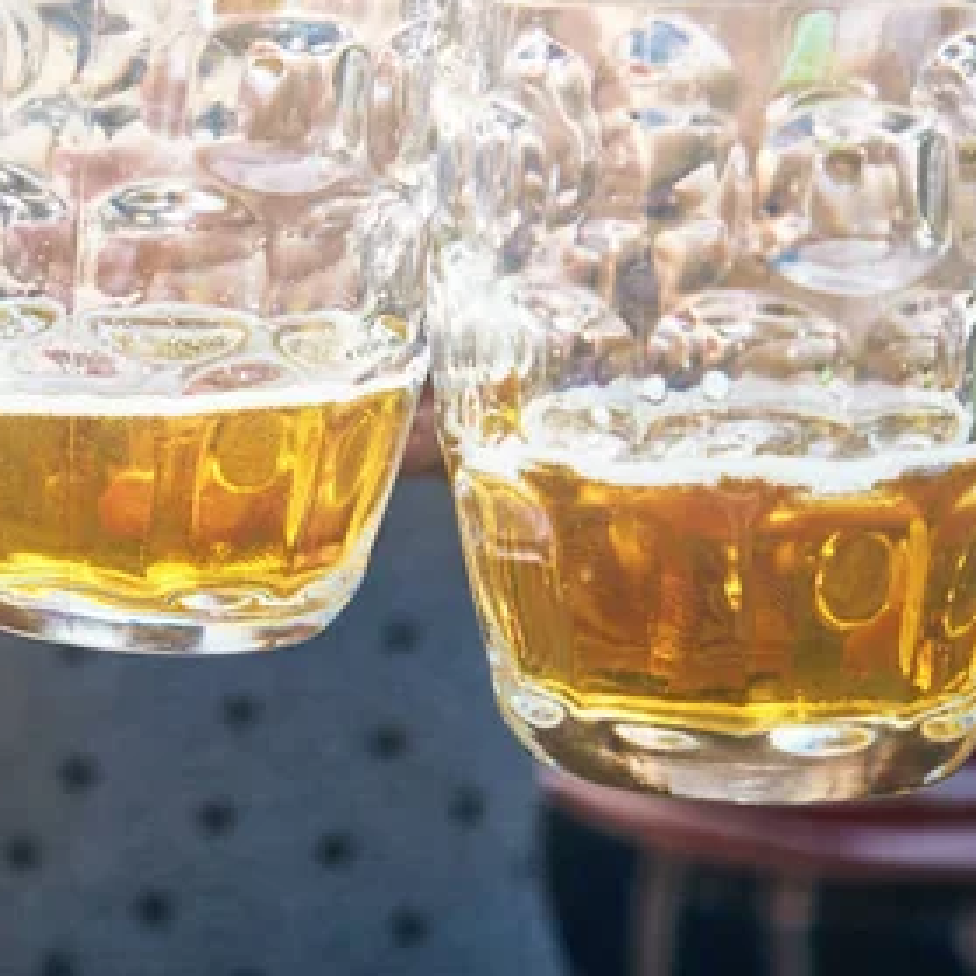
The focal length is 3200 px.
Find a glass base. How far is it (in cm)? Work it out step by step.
Location: (750, 753)
Endpoints: (522, 743), (970, 753)
Size in the image = sqrt((970 - 522)^2 + (753 - 743)^2) = 448 px
Actual size: about 7.3 cm
Distance from the camera = focal length * actual size / size in the image = 3200 * 7.3 / 448 = 52.1 cm
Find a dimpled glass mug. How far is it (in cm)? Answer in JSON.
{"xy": [750, 372], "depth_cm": 50.3}
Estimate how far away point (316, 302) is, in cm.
53.7
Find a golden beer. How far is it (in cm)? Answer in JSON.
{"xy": [750, 610], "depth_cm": 50.7}
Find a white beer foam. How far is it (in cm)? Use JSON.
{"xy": [743, 463], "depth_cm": 50.2}
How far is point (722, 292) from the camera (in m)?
0.501
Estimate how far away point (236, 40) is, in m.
0.522
